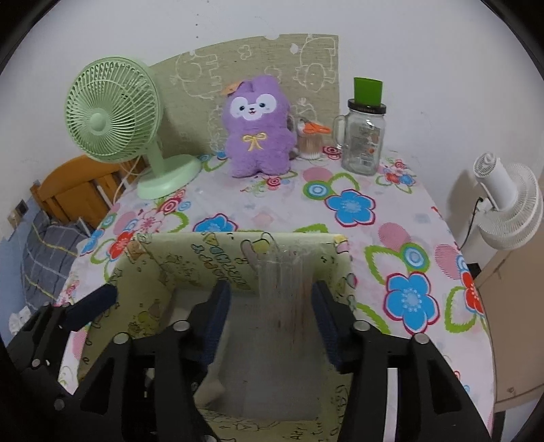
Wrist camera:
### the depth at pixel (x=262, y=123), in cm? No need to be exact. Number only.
35

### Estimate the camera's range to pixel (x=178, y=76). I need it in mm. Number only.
358

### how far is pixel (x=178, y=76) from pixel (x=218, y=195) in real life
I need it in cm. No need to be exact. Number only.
33

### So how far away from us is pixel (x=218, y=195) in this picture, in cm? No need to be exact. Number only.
37

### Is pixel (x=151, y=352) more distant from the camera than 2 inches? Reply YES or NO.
YES

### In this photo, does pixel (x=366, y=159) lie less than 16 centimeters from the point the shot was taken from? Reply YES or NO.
NO

